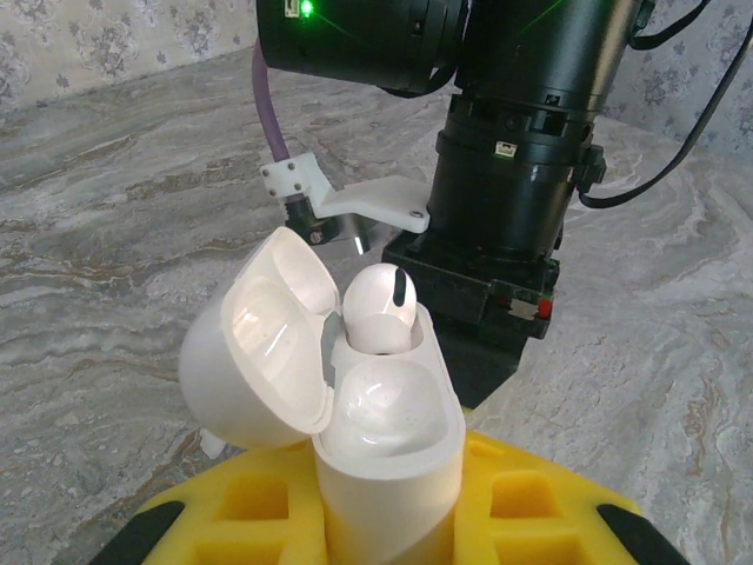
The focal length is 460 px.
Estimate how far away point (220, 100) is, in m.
0.510
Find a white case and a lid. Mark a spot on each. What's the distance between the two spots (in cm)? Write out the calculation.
White case: pixel (388, 437), depth ~ 6.1 cm
Lid: pixel (265, 341), depth ~ 6.3 cm
Gap in the image plane ~ 2.1 cm
Depth gap = 6.3 - 6.1 = 0.2 cm
Straight-line distance = sqrt(gap in the image plane**2 + depth gap**2) = sqrt(2.1**2 + 0.2**2) = 2.1 cm
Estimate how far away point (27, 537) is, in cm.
19.1
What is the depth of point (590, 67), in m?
0.147
